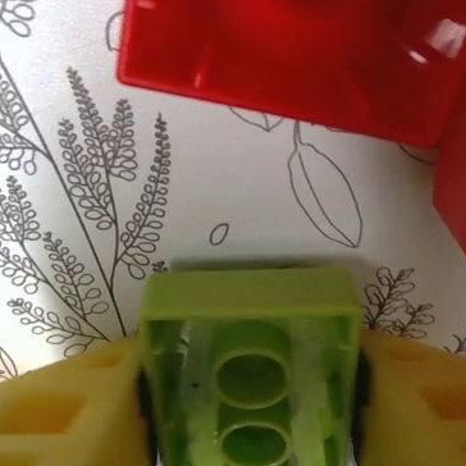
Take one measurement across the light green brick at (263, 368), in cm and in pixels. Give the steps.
True size ~ 3.3 cm
Endpoints: (144, 368), (357, 368)
Size in the image = 357 - 144 = 213 px
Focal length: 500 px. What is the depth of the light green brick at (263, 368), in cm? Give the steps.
Distance from the camera = focal length * true size / size in the image = 500 * 3.3 / 213 = 7.7 cm
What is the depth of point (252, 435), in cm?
8.7
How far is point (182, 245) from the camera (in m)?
0.081
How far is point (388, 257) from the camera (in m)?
0.083
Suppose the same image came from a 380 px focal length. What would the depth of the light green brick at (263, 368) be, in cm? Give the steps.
Distance from the camera = focal length * true size / size in the image = 380 * 3.3 / 213 = 5.9 cm
